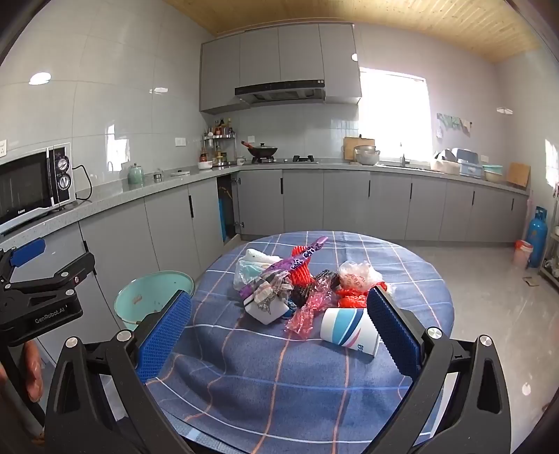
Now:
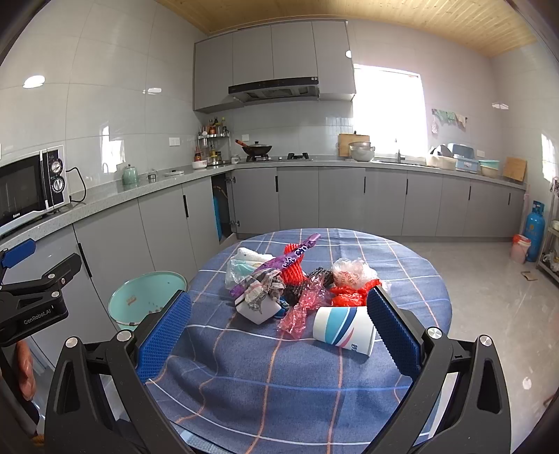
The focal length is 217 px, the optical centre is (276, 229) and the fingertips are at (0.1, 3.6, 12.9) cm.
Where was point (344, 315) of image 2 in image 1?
[351, 316]
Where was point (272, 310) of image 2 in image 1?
[280, 311]
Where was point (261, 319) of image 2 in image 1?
[269, 319]
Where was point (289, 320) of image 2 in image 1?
[297, 320]
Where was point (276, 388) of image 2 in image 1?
[284, 387]
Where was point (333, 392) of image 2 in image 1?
[340, 391]
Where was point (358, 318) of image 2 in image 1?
[365, 319]
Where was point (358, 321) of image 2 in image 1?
[365, 323]
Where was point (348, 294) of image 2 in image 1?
[354, 296]
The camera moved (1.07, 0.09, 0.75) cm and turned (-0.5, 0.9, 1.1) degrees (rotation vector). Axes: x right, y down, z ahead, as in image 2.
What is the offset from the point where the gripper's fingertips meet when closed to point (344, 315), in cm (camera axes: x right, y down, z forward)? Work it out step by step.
Match in image 1: (351, 316)
Lens distortion: too large to triangulate
Estimated depth ≈ 26.4 cm
Right of the camera ≈ 9.1 cm
Down from the camera ≈ 11.6 cm
From the fingertips = (right, down, depth) - fingertips = (9.1, 11.6, 26.4) - (0.1, 3.6, 12.9) = (9.0, 8.0, 13.5) cm
Between the fingers? no
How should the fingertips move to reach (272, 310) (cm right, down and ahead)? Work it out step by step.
Match in image 1: (280, 311)
Lens distortion: small
With the camera's turn undone = (280, 311) rotated by (0.5, -0.9, -1.1) degrees = (278, 309)
Disparity in x = 278 - 272 = 6 px, too small to triangulate
Estimated depth ≈ 33.3 cm
Right of the camera ≈ -0.6 cm
Down from the camera ≈ 13.3 cm
From the fingertips = (right, down, depth) - fingertips = (-0.6, 13.3, 33.3) - (0.1, 3.6, 12.9) = (-0.7, 9.7, 20.4) cm
Between the fingers? no
